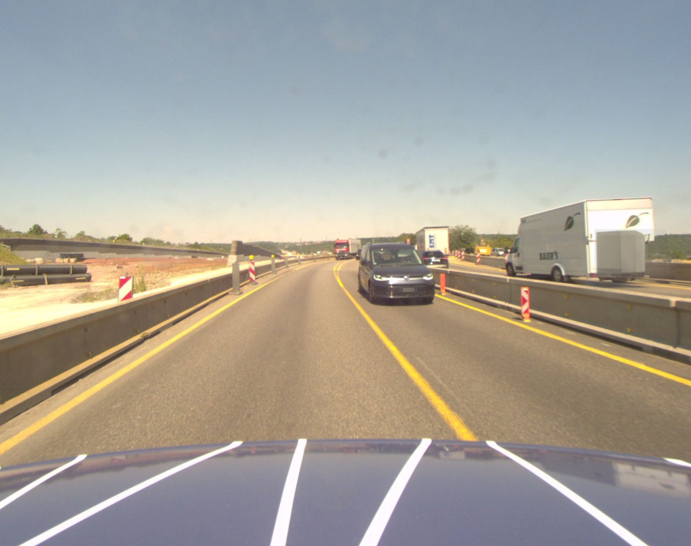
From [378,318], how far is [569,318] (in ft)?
12.6

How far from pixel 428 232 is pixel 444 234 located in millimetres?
1591

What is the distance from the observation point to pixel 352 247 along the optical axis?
71.6 metres

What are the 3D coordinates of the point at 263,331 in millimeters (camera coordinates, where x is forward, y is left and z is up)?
(7817, 1821, -1258)

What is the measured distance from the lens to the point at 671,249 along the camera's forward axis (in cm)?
1297

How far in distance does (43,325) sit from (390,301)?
32.2ft

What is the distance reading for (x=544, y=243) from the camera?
16447 mm

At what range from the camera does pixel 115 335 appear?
216 inches

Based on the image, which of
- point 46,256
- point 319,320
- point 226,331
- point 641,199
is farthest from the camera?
point 46,256

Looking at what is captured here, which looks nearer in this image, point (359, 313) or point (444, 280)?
point (359, 313)

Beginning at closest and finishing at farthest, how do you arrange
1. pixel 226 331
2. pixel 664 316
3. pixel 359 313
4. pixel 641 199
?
pixel 664 316 < pixel 226 331 < pixel 359 313 < pixel 641 199

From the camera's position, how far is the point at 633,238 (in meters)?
12.9

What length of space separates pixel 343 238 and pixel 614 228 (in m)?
59.5

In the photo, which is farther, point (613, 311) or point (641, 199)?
point (641, 199)

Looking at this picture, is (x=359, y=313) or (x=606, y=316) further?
(x=359, y=313)

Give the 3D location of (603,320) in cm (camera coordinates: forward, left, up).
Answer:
(647, -405, -74)

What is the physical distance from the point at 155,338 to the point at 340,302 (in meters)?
6.35

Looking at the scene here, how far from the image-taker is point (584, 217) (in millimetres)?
13924

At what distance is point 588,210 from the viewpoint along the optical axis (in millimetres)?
13656

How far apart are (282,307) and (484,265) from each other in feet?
89.4

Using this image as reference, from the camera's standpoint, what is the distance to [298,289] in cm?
1652

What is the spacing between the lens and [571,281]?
14.6 m

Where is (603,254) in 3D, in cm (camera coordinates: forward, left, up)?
(1306, -824, 65)
